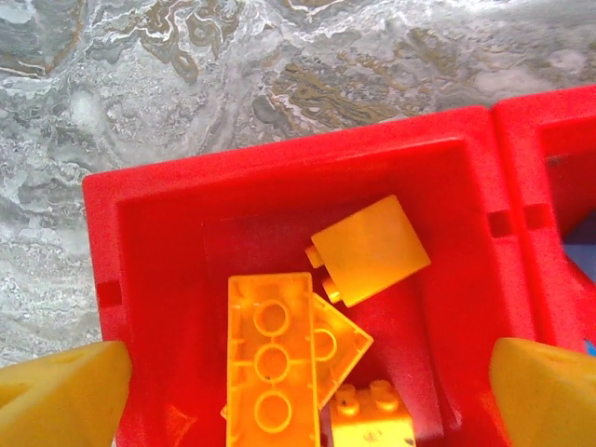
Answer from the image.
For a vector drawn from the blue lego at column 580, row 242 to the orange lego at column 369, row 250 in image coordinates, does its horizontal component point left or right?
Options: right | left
left
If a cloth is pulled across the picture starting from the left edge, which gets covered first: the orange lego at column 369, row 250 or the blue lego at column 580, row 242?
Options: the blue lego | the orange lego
the orange lego
